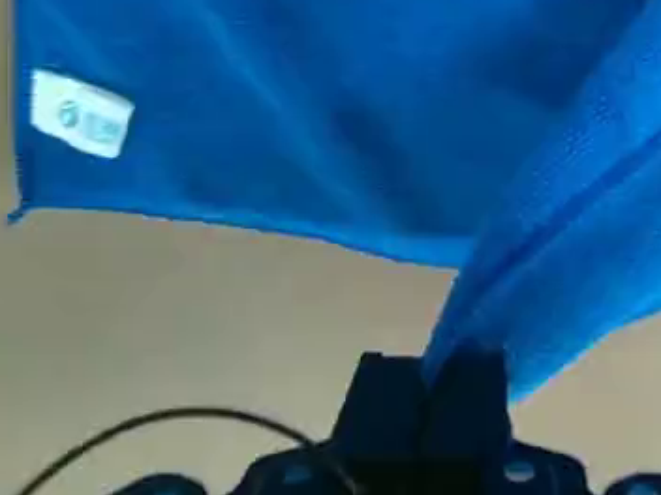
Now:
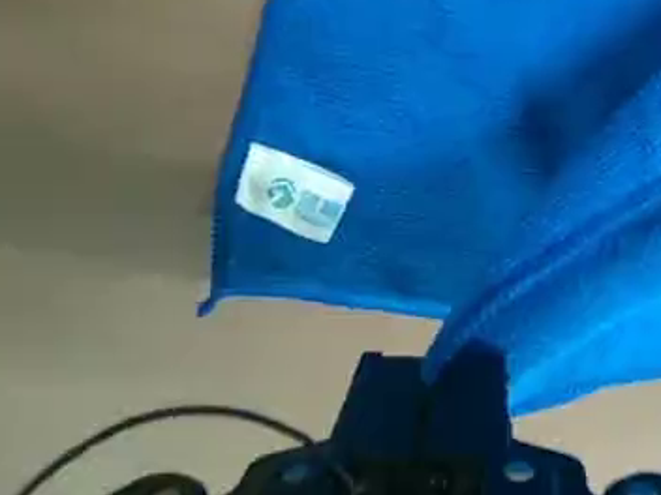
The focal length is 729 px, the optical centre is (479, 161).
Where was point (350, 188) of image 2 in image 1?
[130, 108]
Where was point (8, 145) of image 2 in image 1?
out of view
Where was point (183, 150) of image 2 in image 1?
out of view
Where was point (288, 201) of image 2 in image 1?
[75, 121]
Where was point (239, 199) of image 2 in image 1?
[34, 121]
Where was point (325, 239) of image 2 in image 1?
[112, 154]
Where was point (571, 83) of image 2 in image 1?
[327, 3]
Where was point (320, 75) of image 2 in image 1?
[78, 5]
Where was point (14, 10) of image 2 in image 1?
out of view
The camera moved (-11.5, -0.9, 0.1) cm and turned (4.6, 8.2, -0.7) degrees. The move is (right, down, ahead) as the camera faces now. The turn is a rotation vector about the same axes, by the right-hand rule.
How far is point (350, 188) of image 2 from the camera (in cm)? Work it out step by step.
In image 1: (130, 108)
Lens distortion: small
Corrected for the turn = (130, 108) rotated by (-4.6, -8.2, 0.7) degrees = (-7, 159)
Disparity in x = -7 - 350 = -357 px
Pixels from centre = -7 - 479 = -486 px
Depth = (focal length * move right - pixels from centre * move ahead) / disparity = (729 * (-11.5) - (-486) * 0.1) / (-357) = (-8383.5 - (-48.6)) / (-357) = -8334.9 / (-357) = 23.3 cm
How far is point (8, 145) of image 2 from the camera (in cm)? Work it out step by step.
In image 1: out of view, so can't triangulate
Depth by eye ≈ 20.4 cm
